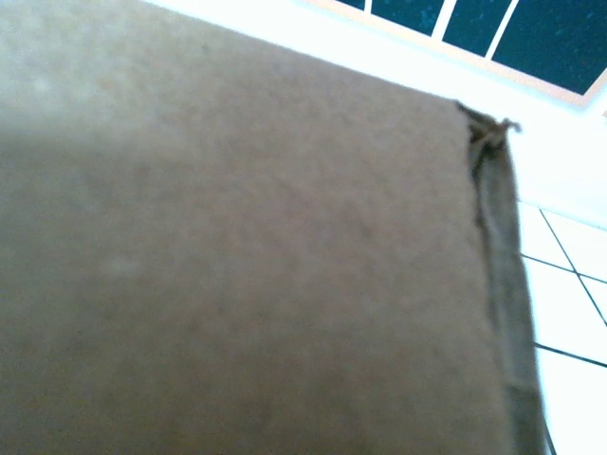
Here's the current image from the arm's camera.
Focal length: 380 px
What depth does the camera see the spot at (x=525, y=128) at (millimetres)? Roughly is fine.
401 mm

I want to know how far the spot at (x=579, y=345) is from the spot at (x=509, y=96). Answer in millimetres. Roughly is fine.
249 mm

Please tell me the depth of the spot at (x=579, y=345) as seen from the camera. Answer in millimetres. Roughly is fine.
273 mm

